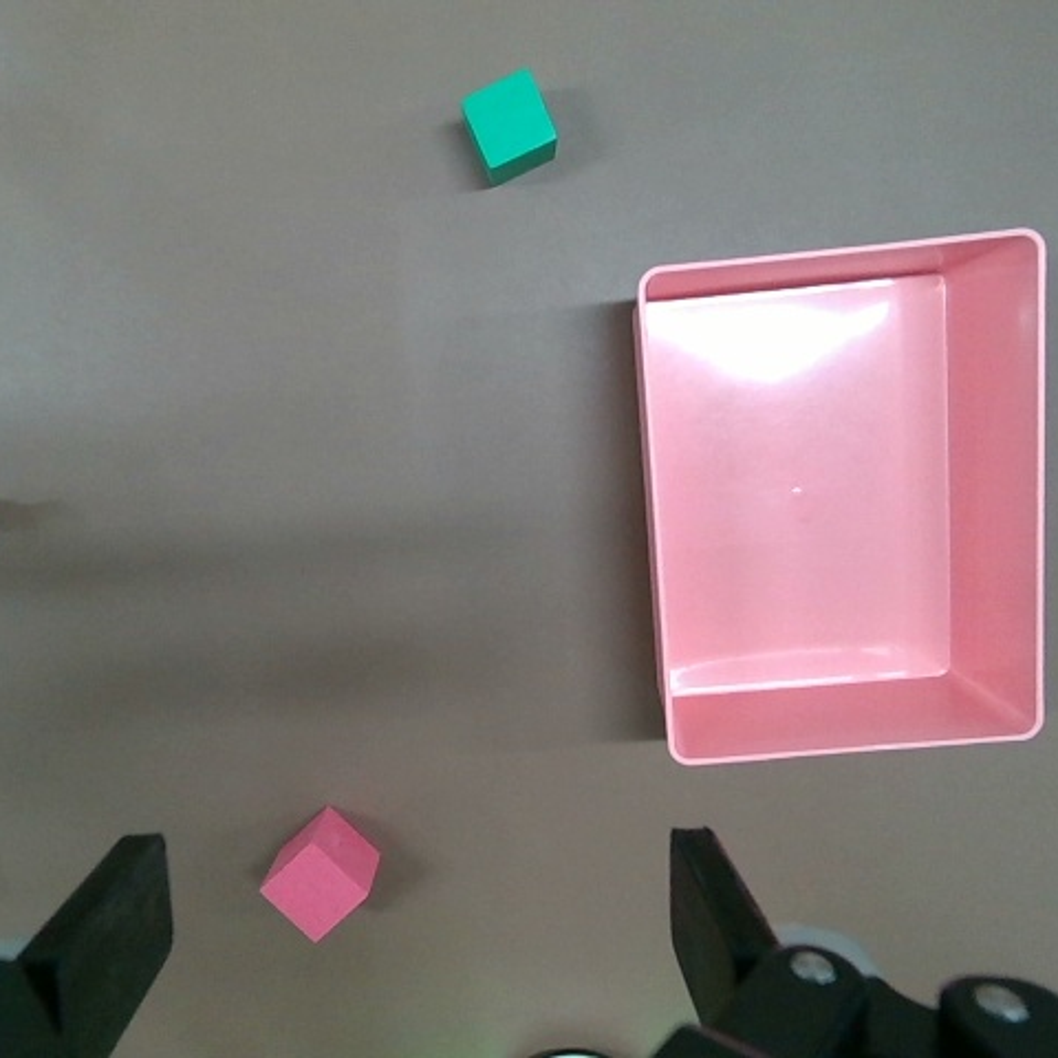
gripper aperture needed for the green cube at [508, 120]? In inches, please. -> 2.0 inches
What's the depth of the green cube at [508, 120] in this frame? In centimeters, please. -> 55.4 centimeters
